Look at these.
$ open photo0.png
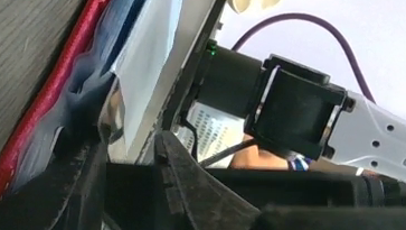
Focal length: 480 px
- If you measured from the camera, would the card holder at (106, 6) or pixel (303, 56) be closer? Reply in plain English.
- Looking at the card holder at (106, 6) and pixel (303, 56), the camera sits closer to the card holder at (106, 6).
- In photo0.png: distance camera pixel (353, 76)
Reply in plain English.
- Pixel (353, 76) lies at roughly 85 cm from the camera.
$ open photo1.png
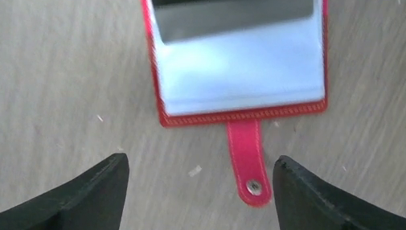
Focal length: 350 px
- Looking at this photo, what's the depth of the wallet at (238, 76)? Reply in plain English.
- From the lens, the wallet at (238, 76) is about 20 cm away.
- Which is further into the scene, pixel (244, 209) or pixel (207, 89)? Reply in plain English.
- Comparing how far pixel (244, 209) and pixel (207, 89) are from the camera, the farther is pixel (244, 209).
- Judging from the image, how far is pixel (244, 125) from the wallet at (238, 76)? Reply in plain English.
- Pixel (244, 125) and the wallet at (238, 76) are 3 cm apart.
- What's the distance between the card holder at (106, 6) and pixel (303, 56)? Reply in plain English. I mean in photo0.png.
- The distance separating the card holder at (106, 6) and pixel (303, 56) is roughly 76 cm.
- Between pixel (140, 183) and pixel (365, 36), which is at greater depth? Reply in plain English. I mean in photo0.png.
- From the camera's viewpoint, the farther of pixel (140, 183) and pixel (365, 36) is pixel (365, 36).
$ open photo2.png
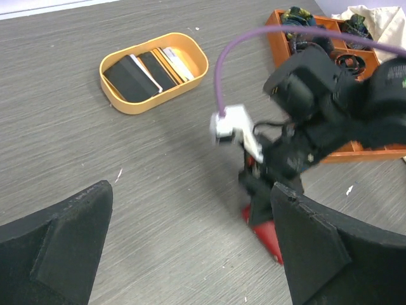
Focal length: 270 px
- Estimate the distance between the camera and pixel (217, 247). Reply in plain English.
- In this image, the depth of pixel (217, 247) is roughly 43 cm.
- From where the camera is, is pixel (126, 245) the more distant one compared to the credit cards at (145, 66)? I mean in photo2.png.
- no
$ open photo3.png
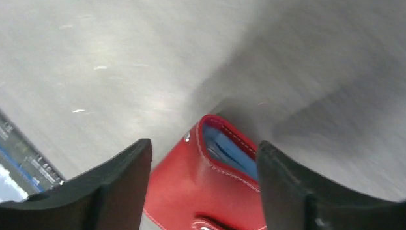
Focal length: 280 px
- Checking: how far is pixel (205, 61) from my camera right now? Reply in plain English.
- Pixel (205, 61) sits 15 cm from the camera.
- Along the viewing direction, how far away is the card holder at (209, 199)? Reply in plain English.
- The camera is separated from the card holder at (209, 199) by 16 cm.
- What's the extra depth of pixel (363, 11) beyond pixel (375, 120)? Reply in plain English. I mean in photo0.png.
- Along the optical axis, pixel (363, 11) is offset behind pixel (375, 120) by 31 cm.
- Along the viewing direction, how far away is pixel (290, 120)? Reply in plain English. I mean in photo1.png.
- The distance between the camera and pixel (290, 120) comes out to 22 cm.
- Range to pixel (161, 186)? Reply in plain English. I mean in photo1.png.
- Measured from the camera, pixel (161, 186) is 24 cm away.
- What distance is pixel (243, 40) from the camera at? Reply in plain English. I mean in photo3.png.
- Pixel (243, 40) lies at roughly 13 cm from the camera.
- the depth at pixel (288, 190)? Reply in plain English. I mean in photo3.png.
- The z-distance from the camera to pixel (288, 190) is 9 cm.
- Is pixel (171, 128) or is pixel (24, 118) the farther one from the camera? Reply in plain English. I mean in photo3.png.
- Between pixel (171, 128) and pixel (24, 118), the one lying at greater depth is pixel (24, 118).
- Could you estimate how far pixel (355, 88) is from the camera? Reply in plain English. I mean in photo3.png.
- The photo places pixel (355, 88) at a depth of 12 cm.
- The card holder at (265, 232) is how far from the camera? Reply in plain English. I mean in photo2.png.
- The card holder at (265, 232) lies at roughly 44 cm from the camera.
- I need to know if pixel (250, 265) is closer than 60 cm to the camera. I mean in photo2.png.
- yes
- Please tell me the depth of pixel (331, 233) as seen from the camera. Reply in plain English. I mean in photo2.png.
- Measured from the camera, pixel (331, 233) is 8 cm away.
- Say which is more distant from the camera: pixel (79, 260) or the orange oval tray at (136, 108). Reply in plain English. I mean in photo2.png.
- Of the pair pixel (79, 260) and the orange oval tray at (136, 108), the one farther out is the orange oval tray at (136, 108).
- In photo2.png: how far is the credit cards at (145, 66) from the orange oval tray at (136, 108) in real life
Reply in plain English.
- In the real scene, the orange oval tray at (136, 108) and the credit cards at (145, 66) are separated by 9 cm, point to point.
